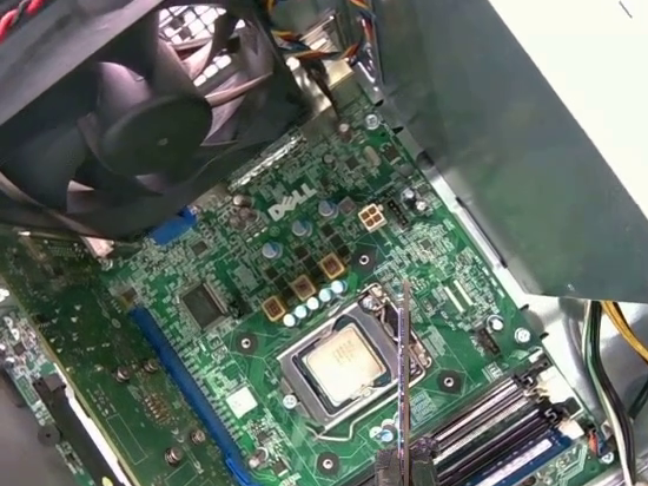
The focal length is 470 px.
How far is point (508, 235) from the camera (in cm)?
20.1
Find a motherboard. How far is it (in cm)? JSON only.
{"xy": [224, 345], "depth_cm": 24.4}
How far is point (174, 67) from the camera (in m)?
0.138
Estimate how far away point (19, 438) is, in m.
0.240
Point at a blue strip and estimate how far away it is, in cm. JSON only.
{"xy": [143, 317], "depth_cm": 24.0}
